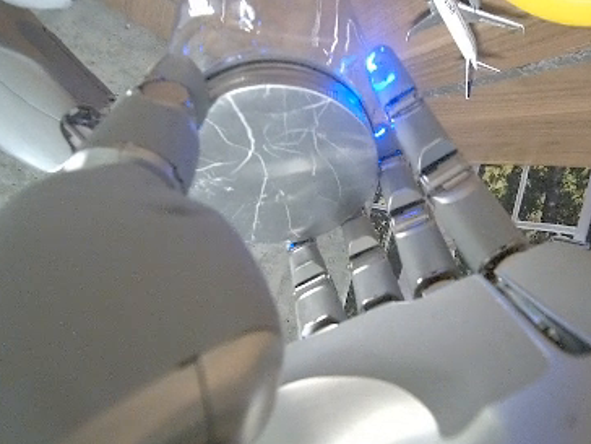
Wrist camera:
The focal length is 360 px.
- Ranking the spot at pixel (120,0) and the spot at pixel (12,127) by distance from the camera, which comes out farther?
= spot at pixel (120,0)
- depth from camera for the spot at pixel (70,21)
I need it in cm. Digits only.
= 82.9
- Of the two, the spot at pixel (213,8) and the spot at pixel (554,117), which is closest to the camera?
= spot at pixel (213,8)
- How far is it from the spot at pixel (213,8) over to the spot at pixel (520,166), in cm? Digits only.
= 64.3
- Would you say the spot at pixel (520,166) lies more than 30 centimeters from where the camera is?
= yes
